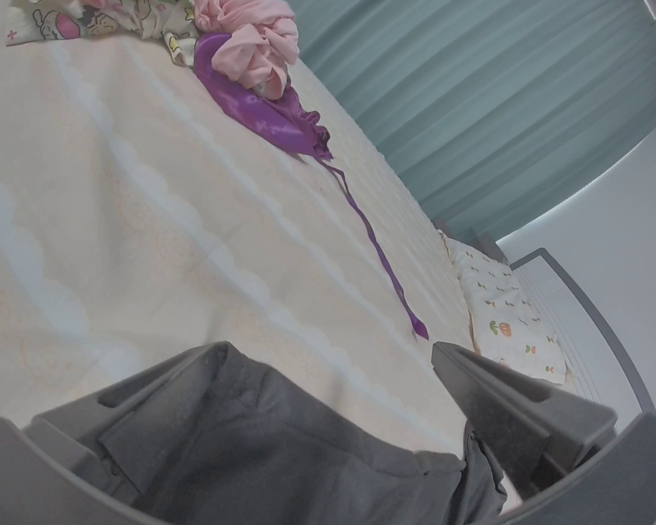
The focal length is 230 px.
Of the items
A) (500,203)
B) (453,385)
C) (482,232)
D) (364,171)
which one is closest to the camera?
(453,385)

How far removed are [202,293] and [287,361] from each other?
62mm

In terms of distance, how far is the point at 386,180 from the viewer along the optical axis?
2.203 feet

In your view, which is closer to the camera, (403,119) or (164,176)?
(164,176)

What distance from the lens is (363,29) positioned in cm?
86.8

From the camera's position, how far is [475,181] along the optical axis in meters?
1.181

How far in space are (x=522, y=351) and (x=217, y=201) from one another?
0.819 metres

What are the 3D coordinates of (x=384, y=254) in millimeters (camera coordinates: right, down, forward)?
(84, -11, 341)

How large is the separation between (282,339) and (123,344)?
0.085 m

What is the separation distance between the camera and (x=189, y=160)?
138mm

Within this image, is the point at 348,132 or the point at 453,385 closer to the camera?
the point at 453,385

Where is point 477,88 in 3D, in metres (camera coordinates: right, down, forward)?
(0.808, -0.895, 0.897)

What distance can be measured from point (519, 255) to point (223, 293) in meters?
1.468

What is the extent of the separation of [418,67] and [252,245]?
1369 millimetres

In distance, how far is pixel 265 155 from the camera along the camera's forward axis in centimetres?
21.7

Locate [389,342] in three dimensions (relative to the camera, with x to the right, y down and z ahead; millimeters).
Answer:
(63, 83, 236)

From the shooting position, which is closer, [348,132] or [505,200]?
[348,132]

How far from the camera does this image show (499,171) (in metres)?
1.107

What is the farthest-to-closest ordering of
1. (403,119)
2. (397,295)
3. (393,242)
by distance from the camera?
(403,119)
(393,242)
(397,295)

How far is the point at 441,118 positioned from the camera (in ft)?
3.432

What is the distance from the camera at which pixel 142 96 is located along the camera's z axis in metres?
0.121

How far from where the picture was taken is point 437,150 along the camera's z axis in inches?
45.18

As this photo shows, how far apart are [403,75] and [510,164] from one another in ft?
2.615
